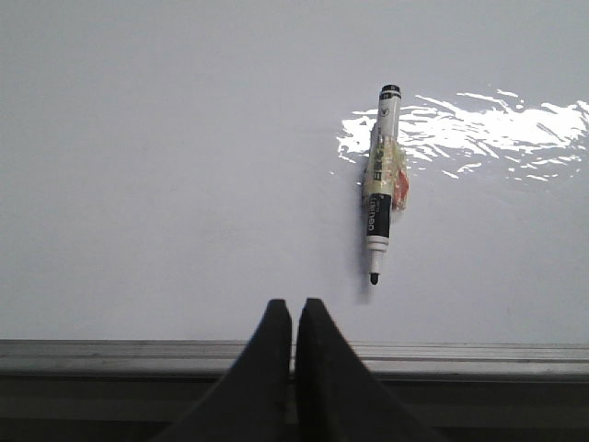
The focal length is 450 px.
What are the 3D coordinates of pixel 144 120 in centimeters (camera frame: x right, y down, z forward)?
(-11.3, -6.2, 34.2)

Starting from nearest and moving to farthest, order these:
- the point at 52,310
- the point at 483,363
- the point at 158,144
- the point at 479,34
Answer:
1. the point at 483,363
2. the point at 52,310
3. the point at 158,144
4. the point at 479,34

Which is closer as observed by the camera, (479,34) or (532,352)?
(532,352)

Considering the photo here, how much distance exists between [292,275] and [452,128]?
0.16m

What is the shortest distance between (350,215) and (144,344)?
6.11 inches

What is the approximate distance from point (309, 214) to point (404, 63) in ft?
0.47

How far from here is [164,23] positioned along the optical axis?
0.37 meters

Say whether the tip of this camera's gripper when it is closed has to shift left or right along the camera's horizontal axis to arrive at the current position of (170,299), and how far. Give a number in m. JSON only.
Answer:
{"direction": "left", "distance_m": 0.080}

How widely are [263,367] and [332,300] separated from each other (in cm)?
21.6

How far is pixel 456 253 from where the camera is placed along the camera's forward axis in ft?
0.98

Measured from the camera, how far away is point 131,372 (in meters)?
0.27

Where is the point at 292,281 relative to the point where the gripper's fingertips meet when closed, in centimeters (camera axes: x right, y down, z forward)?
(-0.2, 1.9, 18.1)

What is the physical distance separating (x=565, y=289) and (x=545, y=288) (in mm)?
13

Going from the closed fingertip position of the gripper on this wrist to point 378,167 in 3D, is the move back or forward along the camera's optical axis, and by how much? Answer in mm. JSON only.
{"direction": "forward", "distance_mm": 179}

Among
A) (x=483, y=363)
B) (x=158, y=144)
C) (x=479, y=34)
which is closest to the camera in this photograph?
(x=483, y=363)

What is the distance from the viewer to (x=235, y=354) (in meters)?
0.28

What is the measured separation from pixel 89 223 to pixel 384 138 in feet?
0.69

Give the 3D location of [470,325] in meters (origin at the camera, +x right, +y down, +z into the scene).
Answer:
(0.109, 0.076, 0.285)

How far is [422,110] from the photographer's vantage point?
33.7cm

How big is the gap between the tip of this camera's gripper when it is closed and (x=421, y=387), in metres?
0.20

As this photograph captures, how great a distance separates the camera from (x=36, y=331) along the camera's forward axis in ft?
0.95

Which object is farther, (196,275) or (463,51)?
(463,51)

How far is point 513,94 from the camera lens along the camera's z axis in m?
0.34

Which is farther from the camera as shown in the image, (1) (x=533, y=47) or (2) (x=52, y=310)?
(1) (x=533, y=47)

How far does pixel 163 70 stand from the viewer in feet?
1.17

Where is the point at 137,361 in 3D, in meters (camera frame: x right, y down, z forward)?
(-0.095, 0.096, 0.276)

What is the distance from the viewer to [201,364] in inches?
10.84
